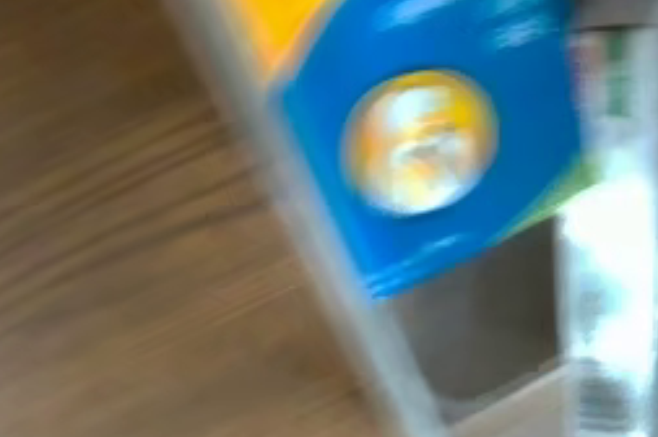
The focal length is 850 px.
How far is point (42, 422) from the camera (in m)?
0.25
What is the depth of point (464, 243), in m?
0.17
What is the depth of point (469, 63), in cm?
15.4
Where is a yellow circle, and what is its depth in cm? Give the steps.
Pixel: (420, 136)
Endpoints: (347, 143), (495, 143)
Apparent size = 495 - 347 = 148 px
Actual size ≈ 2.9 cm
Depth = focal length * actual size / apparent size = 850 * 2.9 / 148 = 16.7 cm
